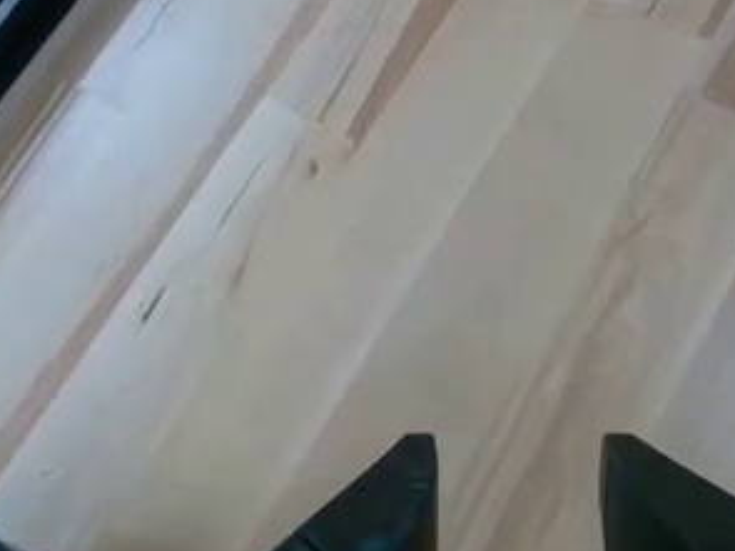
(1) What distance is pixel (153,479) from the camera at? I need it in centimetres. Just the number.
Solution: 26.6
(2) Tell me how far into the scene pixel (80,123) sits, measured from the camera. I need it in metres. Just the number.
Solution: 0.323
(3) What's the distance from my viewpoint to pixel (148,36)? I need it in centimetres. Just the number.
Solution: 33.2
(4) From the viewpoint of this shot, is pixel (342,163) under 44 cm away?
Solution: yep
